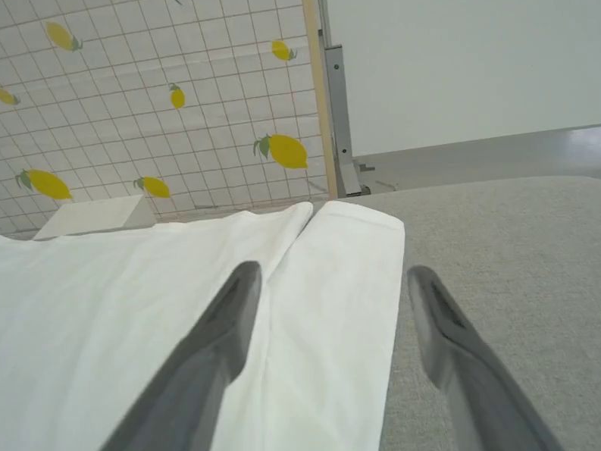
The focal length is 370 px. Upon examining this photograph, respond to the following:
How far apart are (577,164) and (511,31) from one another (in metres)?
0.42

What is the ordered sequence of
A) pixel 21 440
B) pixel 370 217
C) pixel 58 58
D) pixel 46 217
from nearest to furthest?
pixel 21 440 → pixel 370 217 → pixel 58 58 → pixel 46 217

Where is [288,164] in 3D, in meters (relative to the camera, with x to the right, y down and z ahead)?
(-0.027, -0.146, 0.899)

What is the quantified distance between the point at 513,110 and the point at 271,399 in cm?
106.4

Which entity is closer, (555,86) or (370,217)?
(370,217)

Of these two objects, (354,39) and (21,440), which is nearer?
(21,440)

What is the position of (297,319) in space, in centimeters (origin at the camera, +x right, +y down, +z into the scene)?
(-0.2, 6.6, 25.7)

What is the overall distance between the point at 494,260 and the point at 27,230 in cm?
117.1

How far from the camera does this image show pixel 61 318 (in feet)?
0.98

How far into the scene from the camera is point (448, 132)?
103.1cm

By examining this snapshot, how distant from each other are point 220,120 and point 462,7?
0.62 metres

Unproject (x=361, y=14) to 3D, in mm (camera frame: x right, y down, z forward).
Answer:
(144, -490, 867)

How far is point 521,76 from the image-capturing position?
93.6 centimetres

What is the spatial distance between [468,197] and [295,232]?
0.598 feet

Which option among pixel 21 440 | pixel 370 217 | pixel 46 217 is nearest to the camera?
pixel 21 440

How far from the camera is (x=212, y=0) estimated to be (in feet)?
2.31

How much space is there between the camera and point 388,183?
1076 mm

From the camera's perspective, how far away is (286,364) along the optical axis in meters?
0.23

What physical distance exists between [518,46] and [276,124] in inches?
24.98

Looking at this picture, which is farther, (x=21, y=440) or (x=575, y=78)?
(x=575, y=78)

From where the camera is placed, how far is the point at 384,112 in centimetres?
100.4

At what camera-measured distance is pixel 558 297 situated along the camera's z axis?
0.25m

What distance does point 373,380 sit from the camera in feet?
0.69
